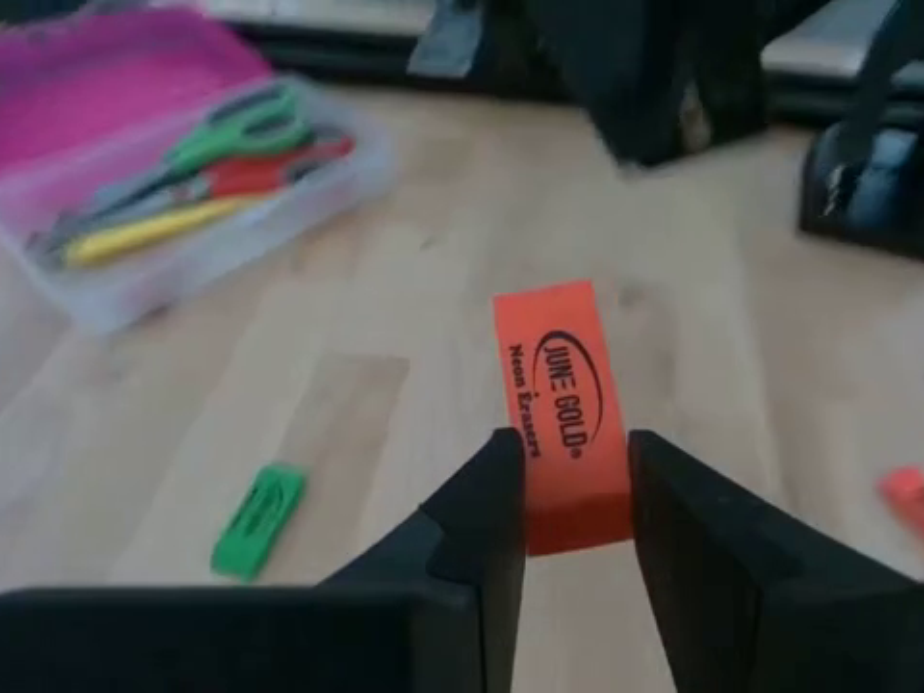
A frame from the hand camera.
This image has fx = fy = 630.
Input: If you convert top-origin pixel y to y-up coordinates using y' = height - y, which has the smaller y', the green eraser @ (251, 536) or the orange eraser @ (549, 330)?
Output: The green eraser
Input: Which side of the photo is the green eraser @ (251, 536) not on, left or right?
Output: Right
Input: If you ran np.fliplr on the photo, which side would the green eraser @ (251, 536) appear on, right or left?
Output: Right
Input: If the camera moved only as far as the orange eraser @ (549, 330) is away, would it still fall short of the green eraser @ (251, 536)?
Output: Yes
